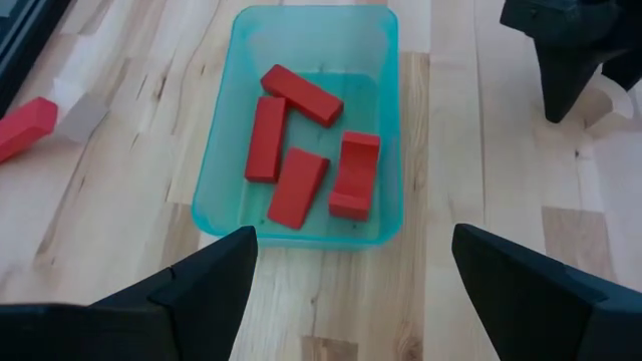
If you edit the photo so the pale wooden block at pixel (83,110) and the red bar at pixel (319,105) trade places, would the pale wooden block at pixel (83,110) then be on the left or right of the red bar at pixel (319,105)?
right
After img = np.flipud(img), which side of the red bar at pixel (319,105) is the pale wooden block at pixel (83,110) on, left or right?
left
